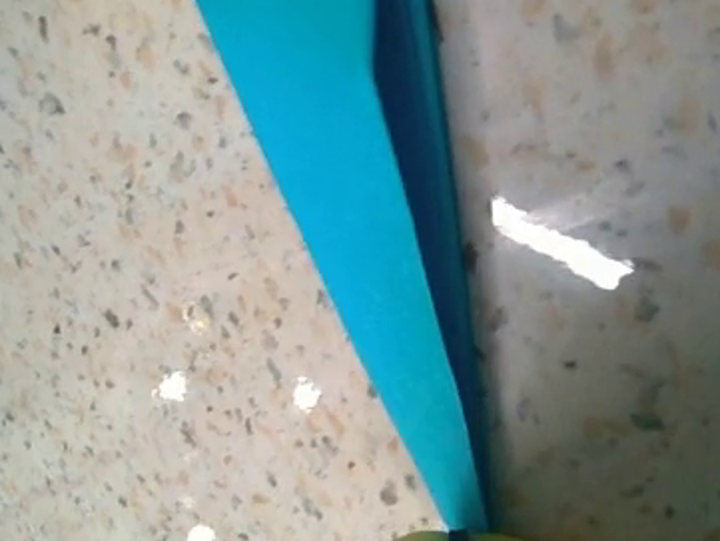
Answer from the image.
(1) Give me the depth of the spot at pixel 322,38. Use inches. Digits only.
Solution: 3.3
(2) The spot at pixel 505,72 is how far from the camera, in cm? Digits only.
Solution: 7.1
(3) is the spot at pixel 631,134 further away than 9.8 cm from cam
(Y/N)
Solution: N.
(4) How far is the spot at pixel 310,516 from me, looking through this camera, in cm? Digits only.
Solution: 12.0
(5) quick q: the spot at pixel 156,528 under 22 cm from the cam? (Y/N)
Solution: Y.
